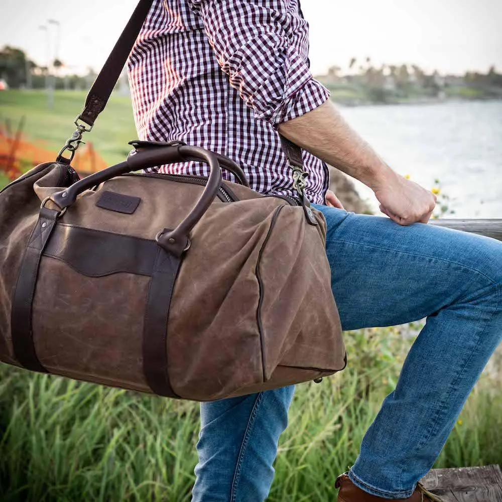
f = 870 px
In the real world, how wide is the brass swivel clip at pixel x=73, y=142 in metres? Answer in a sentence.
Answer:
I'd say 0.02 meters.
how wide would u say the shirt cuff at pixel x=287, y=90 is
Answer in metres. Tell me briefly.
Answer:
Roughly 0.08 meters.
